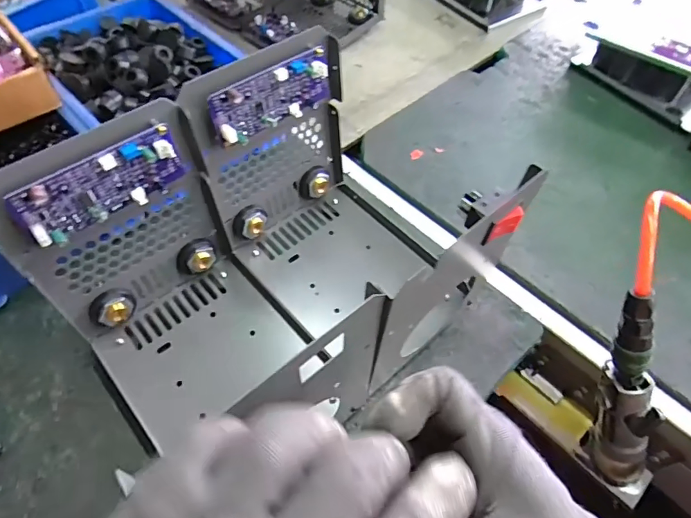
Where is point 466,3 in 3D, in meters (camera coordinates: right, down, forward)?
(0.205, -0.434, 0.780)

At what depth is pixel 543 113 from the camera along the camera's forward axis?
2.063ft

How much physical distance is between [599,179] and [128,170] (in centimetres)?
51.6

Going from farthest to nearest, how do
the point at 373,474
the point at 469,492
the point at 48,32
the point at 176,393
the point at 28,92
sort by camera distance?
the point at 48,32 > the point at 28,92 > the point at 176,393 > the point at 469,492 > the point at 373,474

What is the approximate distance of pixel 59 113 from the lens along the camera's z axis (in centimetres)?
49.6

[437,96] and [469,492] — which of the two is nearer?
[469,492]

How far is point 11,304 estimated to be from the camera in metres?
0.450

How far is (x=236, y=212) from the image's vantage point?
1.485 feet

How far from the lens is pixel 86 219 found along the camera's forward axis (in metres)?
0.325

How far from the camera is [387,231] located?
0.493 metres

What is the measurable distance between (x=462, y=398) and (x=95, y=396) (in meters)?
0.342

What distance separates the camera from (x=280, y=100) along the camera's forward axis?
388 mm

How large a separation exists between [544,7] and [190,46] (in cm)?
61.3

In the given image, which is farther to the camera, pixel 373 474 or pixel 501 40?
pixel 501 40

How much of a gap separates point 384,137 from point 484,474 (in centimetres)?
47.4

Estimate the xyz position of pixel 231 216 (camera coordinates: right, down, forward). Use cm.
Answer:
(-11.2, -4.2, 45.0)

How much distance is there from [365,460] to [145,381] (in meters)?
0.315

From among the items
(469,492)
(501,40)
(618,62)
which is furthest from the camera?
(501,40)

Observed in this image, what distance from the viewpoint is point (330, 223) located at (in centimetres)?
50.5

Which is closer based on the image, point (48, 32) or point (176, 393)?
point (176, 393)

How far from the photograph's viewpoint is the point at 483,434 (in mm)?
198

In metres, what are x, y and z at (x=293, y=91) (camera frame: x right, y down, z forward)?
(-0.044, -0.143, 0.392)

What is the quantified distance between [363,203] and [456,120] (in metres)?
0.212
